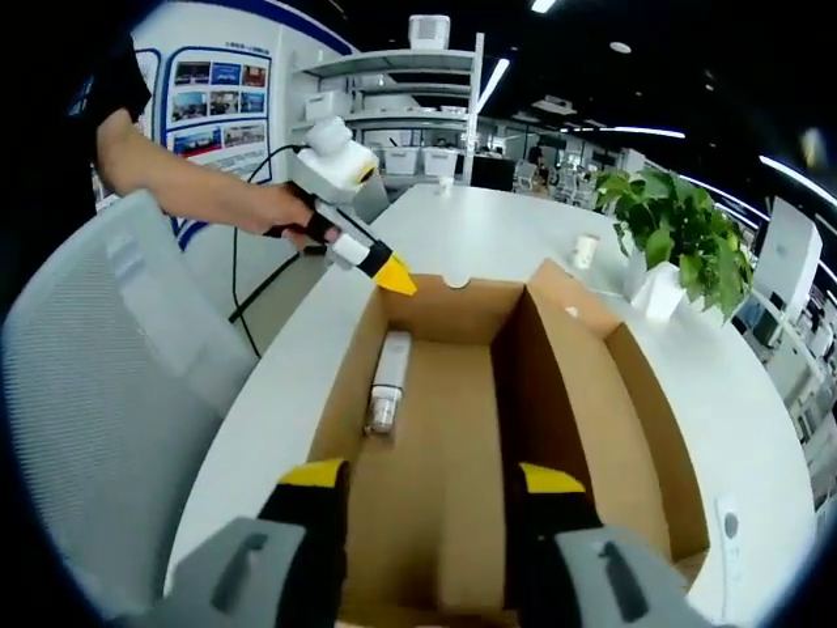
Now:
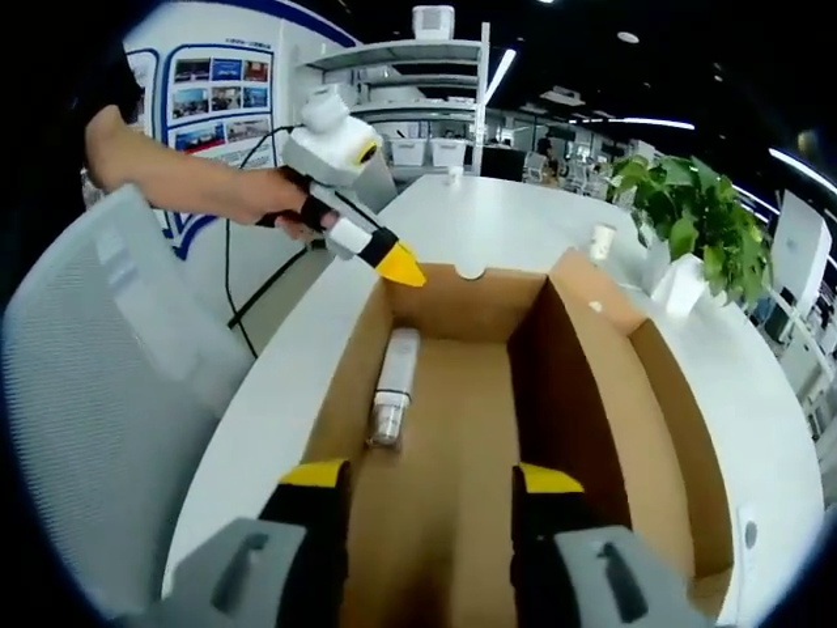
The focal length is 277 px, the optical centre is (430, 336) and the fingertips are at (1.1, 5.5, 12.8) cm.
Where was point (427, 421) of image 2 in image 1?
[419, 415]
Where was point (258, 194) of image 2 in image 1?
[268, 208]
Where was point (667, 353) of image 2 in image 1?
[639, 355]
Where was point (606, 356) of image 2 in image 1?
[578, 359]
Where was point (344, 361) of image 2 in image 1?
[345, 364]
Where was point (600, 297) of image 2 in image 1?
[577, 304]
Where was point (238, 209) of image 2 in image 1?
[248, 220]
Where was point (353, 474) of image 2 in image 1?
[351, 468]
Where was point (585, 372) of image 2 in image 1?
[555, 373]
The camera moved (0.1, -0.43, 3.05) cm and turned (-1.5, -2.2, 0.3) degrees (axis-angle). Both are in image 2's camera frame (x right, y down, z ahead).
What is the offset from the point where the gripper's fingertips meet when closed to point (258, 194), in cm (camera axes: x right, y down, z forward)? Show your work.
Match in image 1: (268, 208)
Lens distortion: too large to triangulate
Estimated depth ≈ 18.7 cm
Right of the camera ≈ -15.4 cm
Down from the camera ≈ -12.8 cm
From the fingertips = (right, down, depth) − fingertips = (-15.4, -12.8, 18.7) − (1.1, 5.5, 12.8) = (-16.5, -18.3, 5.9) cm
Would the fingertips close on that exact spot? no
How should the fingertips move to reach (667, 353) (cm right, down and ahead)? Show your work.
Match in image 1: (639, 355)
Lens distortion: too large to triangulate
Estimated depth ≈ 21.6 cm
Right of the camera ≈ 25.6 cm
Down from the camera ≈ 1.8 cm
From the fingertips = (right, down, depth) − fingertips = (25.6, 1.8, 21.6) − (1.1, 5.5, 12.8) = (24.5, -3.7, 8.8) cm
Would the fingertips close on that exact spot? no
